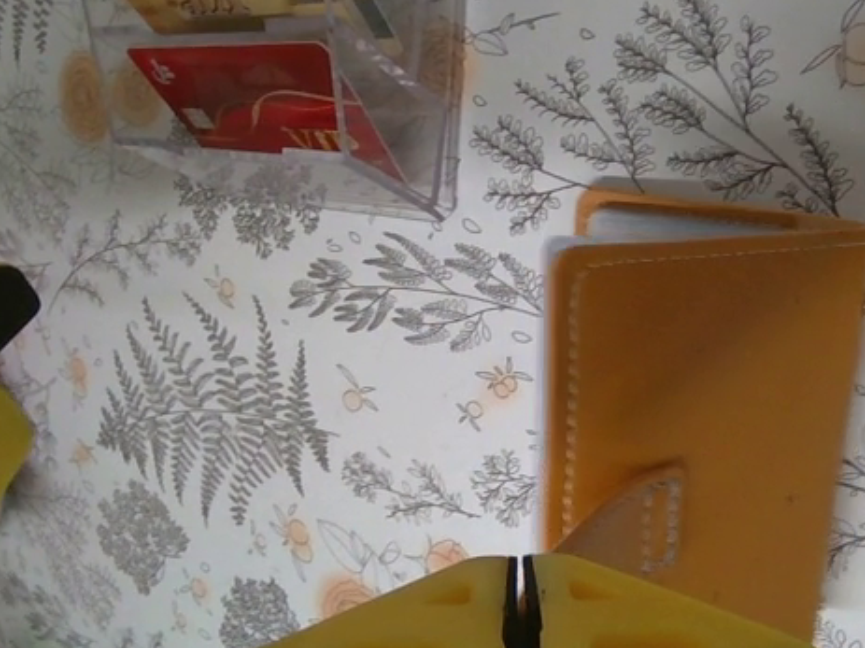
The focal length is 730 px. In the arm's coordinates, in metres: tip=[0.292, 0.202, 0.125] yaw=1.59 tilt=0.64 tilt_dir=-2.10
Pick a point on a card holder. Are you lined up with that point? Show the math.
Card holder: at (703, 355)
Spot straight below the gripper: (618, 507)
Offset right in the picture ≈ 0.008 m
Offset up in the picture ≈ 0.022 m
Picture right, in the arm's axes = (cos(yaw), sin(yaw)) = (cos(1.59), sin(1.59)) = (-0.019, 1.000)
Picture up, in the arm's axes = (-sin(yaw), cos(yaw)) = (-1.000, -0.019)
Move = offset right · picture right + offset up · picture up = 0.008 · (-0.019, 1.000) + 0.022 · (-1.000, -0.019) = (-0.022, 0.008) m
New position = tip + move = (0.292, 0.202) + (-0.022, 0.008) = (0.270, 0.210) m
Distance to move = √((-0.022)² + 0.008²) = 0.023 m
Lined up (within 0.02 m)? 0.023 ≥ 0.02, so no
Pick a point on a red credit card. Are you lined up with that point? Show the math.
Red credit card: at (247, 96)
Spot straight below the gripper: (618, 507)
Offset right in the picture ≈ -0.135 m
Offset up in the picture ≈ 0.084 m
Picture right, in the arm's axes = (cos(yaw), sin(yaw)) = (cos(1.59), sin(1.59)) = (-0.019, 1.000)
Picture up, in the arm's axes = (-sin(yaw), cos(yaw)) = (-1.000, -0.019)
Move = offset right · picture right + offset up · picture up = -0.135 · (-0.019, 1.000) + 0.084 · (-1.000, -0.019) = (-0.081, -0.137) m
New position = tip + move = (0.292, 0.202) + (-0.081, -0.137) = (0.211, 0.065) m
Distance to move = √((-0.081)² + (-0.137)²) = 0.159 m
Lined up (within 0.02 m)? 0.159 ≥ 0.02, so no
